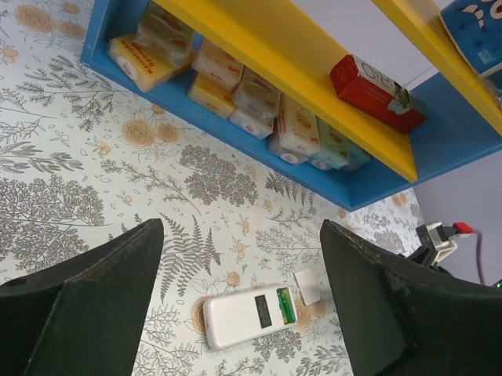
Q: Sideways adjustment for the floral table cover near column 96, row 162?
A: Left 17 cm.
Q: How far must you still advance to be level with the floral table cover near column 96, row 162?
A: 16 cm.
